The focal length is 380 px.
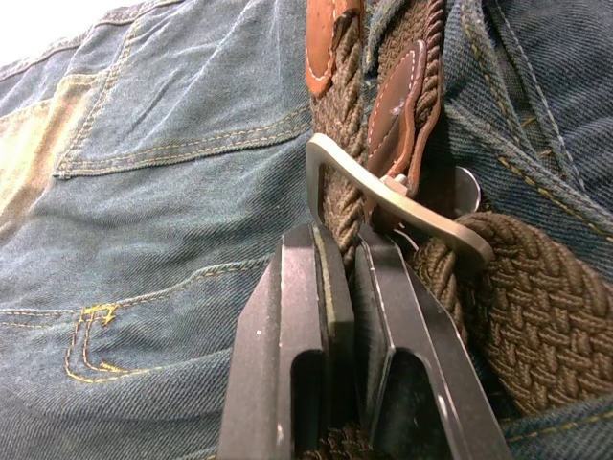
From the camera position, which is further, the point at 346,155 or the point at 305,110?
the point at 305,110

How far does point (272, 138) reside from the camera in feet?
0.535

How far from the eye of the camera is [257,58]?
19.5 cm

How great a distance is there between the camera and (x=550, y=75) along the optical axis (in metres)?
0.111

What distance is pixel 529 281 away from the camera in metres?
0.071

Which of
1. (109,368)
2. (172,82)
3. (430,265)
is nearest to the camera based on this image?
(430,265)

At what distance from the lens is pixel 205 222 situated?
0.508 ft

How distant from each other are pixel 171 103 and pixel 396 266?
0.191 metres

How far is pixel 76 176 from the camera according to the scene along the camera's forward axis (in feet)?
0.736

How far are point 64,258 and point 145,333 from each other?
76 millimetres

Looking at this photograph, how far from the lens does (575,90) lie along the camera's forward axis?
0.348 feet

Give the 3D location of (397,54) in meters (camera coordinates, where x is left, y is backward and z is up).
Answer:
(-0.026, -0.107, 0.049)

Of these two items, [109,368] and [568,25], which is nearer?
[568,25]

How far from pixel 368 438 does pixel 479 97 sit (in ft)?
0.292

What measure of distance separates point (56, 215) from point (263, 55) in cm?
14.7

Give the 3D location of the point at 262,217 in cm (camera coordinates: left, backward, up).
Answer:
(1.6, -14.4, 0.4)

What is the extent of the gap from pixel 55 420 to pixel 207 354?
0.238ft

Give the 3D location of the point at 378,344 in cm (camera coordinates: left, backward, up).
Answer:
(-1.2, -6.0, -1.9)

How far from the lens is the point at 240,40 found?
0.679 feet

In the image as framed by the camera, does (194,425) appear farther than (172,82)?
No

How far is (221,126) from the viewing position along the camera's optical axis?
184 millimetres

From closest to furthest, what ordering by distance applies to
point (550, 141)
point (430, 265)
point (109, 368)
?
point (430, 265), point (550, 141), point (109, 368)

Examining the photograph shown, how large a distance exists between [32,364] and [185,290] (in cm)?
7.7
